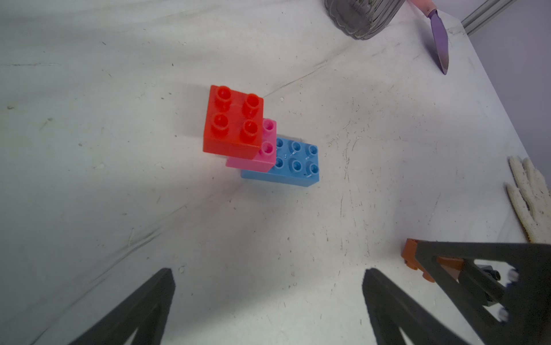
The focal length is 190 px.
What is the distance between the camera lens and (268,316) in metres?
0.137

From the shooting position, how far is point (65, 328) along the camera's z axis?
0.102m

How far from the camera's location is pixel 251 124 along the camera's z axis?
0.107 metres

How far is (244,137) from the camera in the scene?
0.348 ft

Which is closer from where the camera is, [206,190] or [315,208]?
[206,190]

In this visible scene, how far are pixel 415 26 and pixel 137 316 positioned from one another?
0.540m

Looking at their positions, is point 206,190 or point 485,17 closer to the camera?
point 206,190

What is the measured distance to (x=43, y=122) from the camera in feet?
0.408

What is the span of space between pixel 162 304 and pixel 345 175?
0.178 m

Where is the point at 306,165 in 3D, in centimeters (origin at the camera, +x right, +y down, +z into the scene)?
(3.0, -0.4, 16.3)

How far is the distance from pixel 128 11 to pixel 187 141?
4.90 inches

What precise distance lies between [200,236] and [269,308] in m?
0.069

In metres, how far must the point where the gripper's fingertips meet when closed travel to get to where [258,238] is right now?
0.056

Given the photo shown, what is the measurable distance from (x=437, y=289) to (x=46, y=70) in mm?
380

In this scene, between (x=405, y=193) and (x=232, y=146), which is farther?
(x=405, y=193)

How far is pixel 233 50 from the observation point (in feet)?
0.646

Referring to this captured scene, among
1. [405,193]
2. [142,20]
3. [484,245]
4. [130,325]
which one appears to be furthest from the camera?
[405,193]

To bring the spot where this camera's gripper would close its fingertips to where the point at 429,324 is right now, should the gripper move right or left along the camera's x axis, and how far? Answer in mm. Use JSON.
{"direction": "right", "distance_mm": 50}

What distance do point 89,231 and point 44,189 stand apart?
0.035 metres

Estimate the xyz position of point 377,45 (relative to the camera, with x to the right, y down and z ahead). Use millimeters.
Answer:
(167, -181, 301)

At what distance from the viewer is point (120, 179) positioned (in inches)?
5.12

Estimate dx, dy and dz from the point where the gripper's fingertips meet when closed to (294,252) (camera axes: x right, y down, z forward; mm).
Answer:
(19, 12, 62)

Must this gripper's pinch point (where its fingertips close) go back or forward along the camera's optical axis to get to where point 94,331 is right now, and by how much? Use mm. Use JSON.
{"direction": "back", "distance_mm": 36}

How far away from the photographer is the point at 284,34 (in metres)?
0.232

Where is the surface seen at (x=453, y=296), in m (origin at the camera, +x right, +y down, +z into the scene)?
(0.129, 0.083, 0.135)

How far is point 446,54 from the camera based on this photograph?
35.6 centimetres

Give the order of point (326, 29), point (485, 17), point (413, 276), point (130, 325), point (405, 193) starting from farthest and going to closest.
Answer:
point (485, 17)
point (326, 29)
point (405, 193)
point (413, 276)
point (130, 325)
